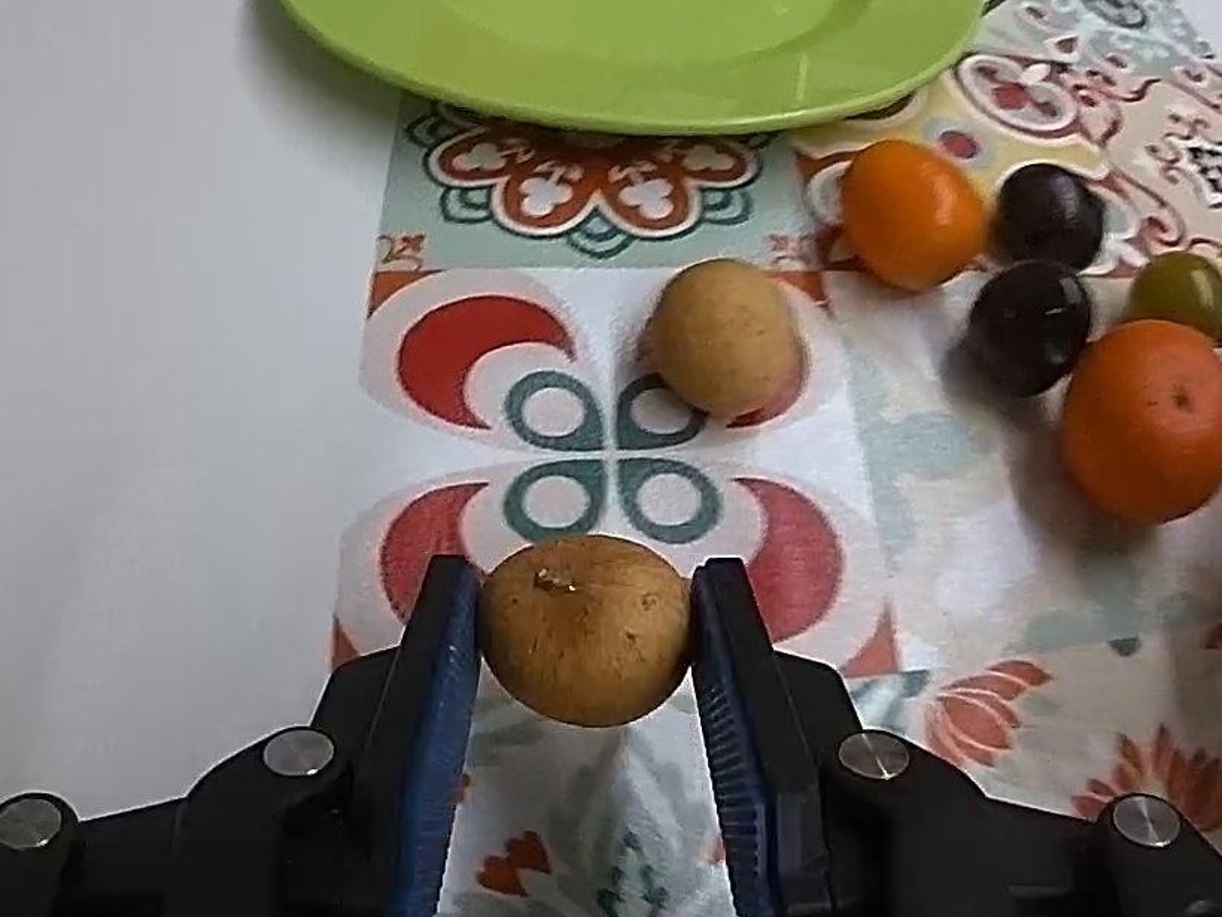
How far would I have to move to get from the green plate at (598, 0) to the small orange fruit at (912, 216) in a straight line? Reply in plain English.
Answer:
That's roughly 121 mm.
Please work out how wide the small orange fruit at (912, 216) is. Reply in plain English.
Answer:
I'd say 34 mm.
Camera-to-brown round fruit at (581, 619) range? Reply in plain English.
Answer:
Its depth is about 107 mm.
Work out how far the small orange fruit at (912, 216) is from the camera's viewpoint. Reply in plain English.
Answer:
Looks like 183 mm.
